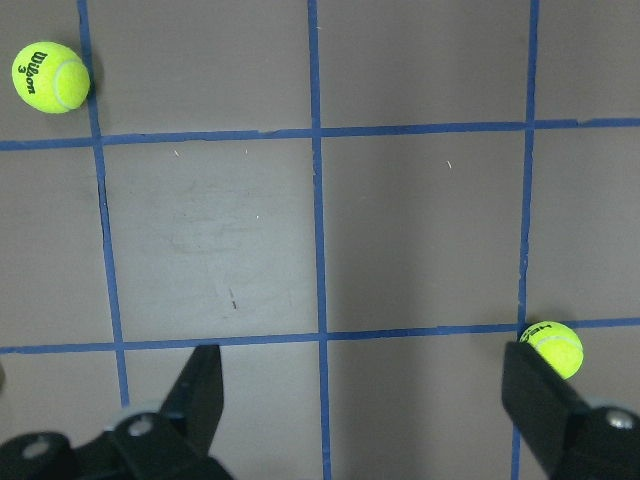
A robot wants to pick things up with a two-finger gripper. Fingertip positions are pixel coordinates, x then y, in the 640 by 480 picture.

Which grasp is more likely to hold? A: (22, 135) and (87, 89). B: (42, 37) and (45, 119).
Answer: B

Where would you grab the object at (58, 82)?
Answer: [[45, 122], [64, 34]]

